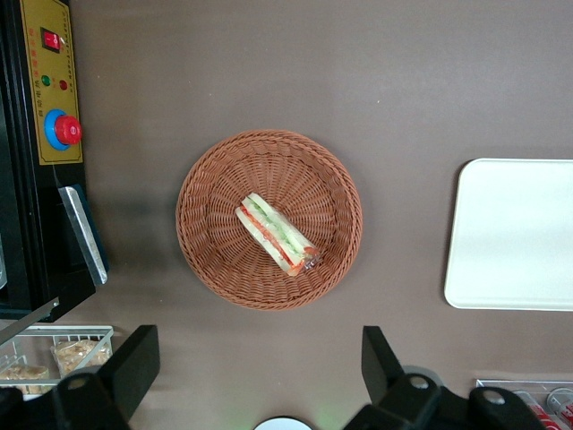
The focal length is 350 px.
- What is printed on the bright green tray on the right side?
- The tray on the right is white, not bright green, and nothing is visibly printed on it.
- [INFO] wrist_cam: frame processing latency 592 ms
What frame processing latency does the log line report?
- The log line reports a frame processing latency of 592 ms.
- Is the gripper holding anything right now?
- No, the black gripper jaws are open and not holding anything.
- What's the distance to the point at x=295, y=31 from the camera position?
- 52.7 centimetres.
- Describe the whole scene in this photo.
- A grey surface is seen from above, with a round wicker basket holding a wrapped sandwich near the middle and a white rectangular tray on the right. A black machine with a yellow control panel stands on the left, above a white basket of packaged food. Black gripper jaws reach in from the bottom, and red-and-silver items sit in a clear container at the lower right.
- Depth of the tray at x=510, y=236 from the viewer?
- 58.8 centimetres.
